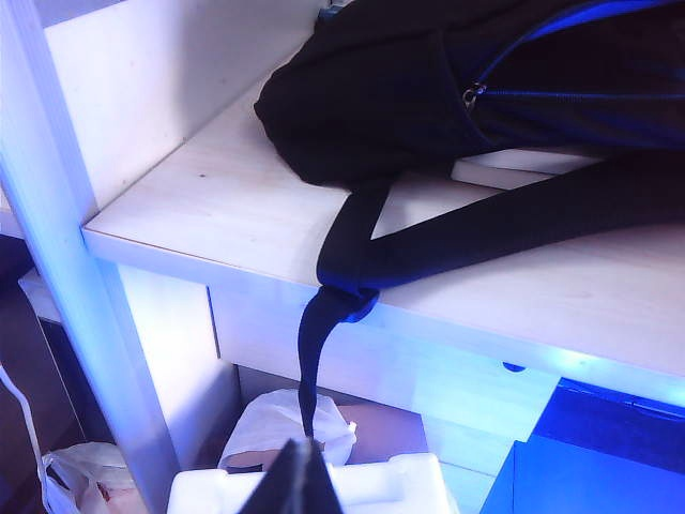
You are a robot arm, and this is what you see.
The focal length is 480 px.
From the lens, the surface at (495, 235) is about 32.4 cm away.
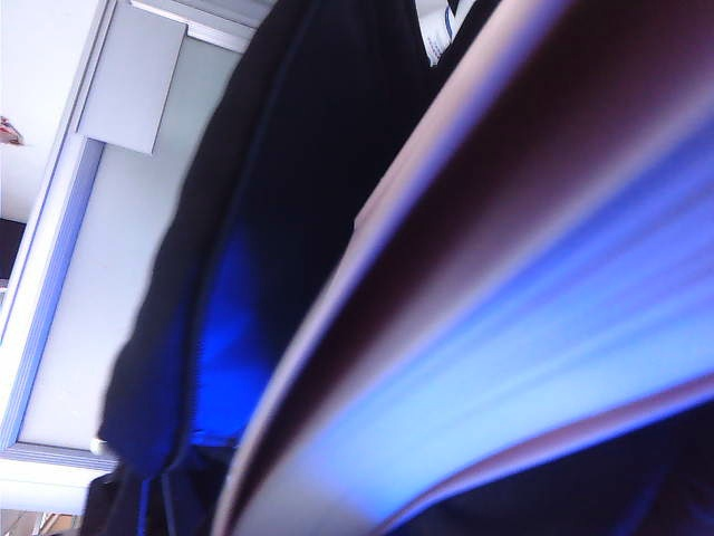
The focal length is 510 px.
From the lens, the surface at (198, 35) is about 64.6 cm away.
